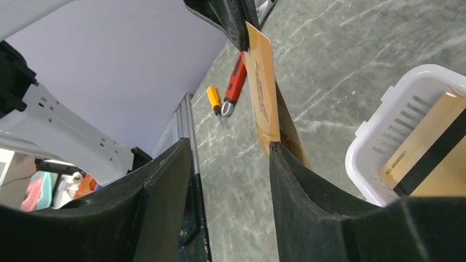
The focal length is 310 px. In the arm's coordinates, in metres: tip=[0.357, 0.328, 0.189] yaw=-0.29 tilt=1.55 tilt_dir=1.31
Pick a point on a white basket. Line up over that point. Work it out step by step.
White basket: pixel (409, 98)
Where the gripper would land: (426, 216)
Error right in the picture ≈ 0.035 m (measured parallel to the ground, though from here the point appears left of the landing spot)
Error up in the picture ≈ 0.075 m
Picture right, in the arm's axes = (cos(yaw), sin(yaw)) = (cos(-0.29), sin(-0.29)) = (0.958, -0.286)
Picture up, in the arm's axes = (-sin(yaw), cos(yaw)) = (0.286, 0.958)
Move = error right × picture right + error up × picture up = 0.035 × (0.958, -0.286) + 0.075 × (0.286, 0.958) = (0.055, 0.062) m
New position = tip + move = (0.357, 0.328) + (0.055, 0.062) = (0.412, 0.390) m
Distance to move = √(0.055² + 0.062²) = 0.083 m
Lined up before the move (within 0.02 m)? 0.083 ≥ 0.02, so no
